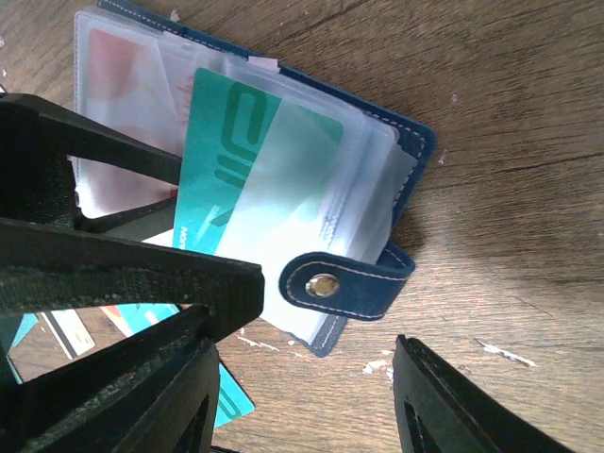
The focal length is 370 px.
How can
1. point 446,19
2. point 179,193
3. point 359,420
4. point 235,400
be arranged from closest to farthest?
point 446,19
point 179,193
point 359,420
point 235,400

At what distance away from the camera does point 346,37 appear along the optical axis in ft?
0.38

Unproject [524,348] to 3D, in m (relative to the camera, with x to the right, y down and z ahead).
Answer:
(0.073, 0.040, 0.120)

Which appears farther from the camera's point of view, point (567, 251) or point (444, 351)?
point (444, 351)

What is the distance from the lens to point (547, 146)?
0.327ft

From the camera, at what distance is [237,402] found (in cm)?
20.5

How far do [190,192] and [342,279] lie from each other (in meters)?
0.07

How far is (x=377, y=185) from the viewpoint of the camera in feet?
0.38

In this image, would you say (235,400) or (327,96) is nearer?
(327,96)

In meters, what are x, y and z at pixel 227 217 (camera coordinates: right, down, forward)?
(-0.028, -0.003, 0.141)

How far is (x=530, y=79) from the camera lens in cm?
9.7

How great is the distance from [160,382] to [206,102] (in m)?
0.09

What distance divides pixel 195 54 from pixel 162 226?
0.226 ft

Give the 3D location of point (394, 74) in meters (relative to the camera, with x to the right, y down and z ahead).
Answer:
(0.029, -0.047, 0.113)

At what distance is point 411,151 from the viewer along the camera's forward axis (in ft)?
0.38

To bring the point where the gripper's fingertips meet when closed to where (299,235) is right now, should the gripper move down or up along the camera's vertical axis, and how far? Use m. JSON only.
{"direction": "up", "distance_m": 0.031}

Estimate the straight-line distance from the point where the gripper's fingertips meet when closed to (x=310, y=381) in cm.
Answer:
8.7

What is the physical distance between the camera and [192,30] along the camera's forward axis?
0.14 m

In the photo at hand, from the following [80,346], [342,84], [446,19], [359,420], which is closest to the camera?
[446,19]

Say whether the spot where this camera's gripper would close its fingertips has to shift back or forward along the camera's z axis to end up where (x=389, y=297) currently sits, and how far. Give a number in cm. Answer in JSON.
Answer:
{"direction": "forward", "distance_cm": 2.2}

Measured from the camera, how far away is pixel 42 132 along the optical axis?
0.408 ft

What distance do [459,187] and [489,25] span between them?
4.5cm

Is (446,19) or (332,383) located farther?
(332,383)

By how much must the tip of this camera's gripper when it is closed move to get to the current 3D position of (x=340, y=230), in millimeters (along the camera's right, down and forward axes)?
(12, -33, 29)

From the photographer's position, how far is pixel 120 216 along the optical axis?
0.498 feet

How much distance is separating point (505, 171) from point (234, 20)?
0.11 metres

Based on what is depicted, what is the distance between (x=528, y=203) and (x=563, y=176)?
0.01m
